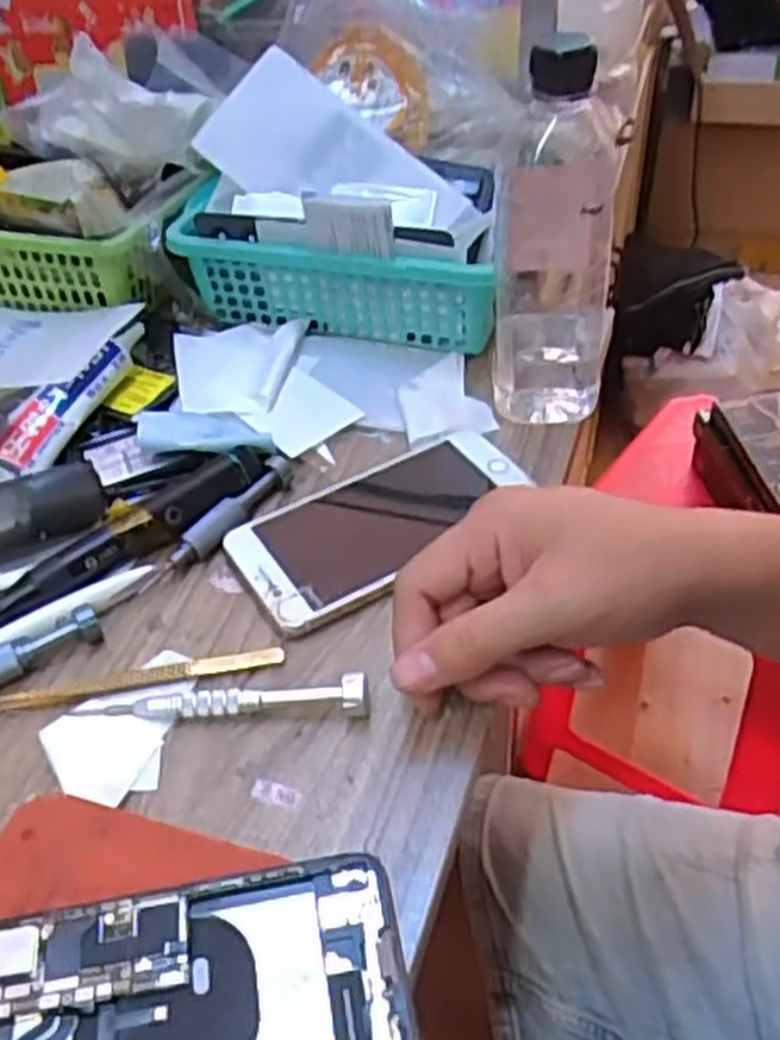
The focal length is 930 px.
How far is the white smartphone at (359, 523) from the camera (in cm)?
46.9
